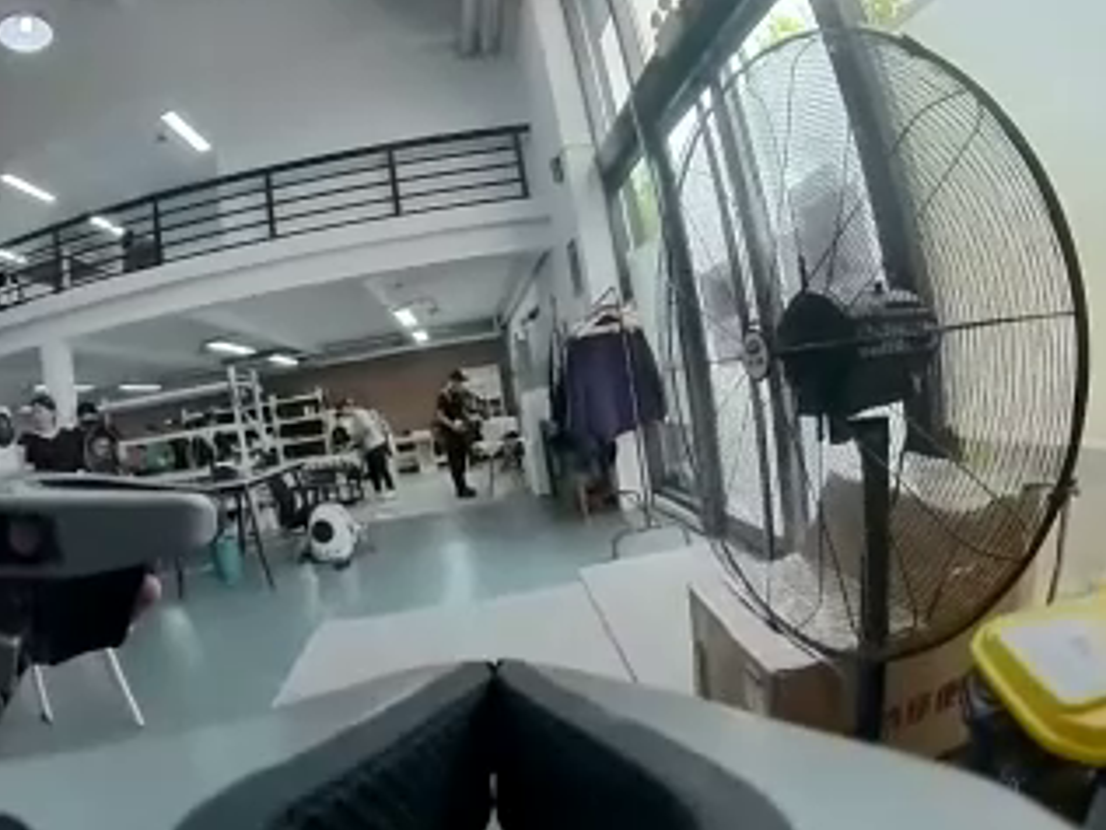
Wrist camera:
Grasp planning: width of the lilac garment seen at (610, 358)?
a) 1.3 metres
b) 0.6 metres
=> b
The pedestal fan seen at (890, 302) vs the lilac garment seen at (610, 358), which is nearer the lens?
a) the pedestal fan
b) the lilac garment
=> a
